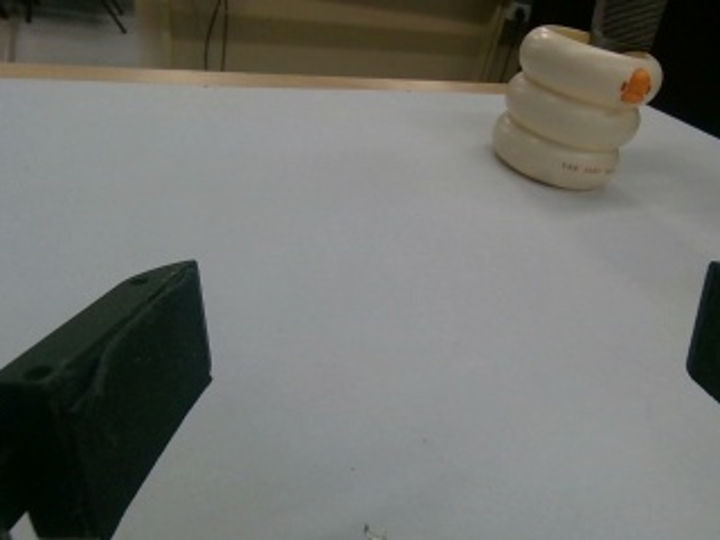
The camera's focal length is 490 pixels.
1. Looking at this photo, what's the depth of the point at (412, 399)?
7.2 inches.
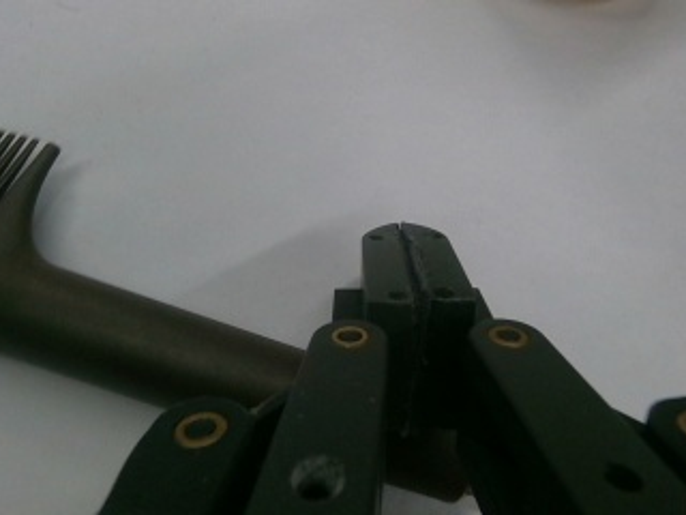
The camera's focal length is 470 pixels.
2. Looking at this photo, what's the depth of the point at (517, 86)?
5.8 inches.
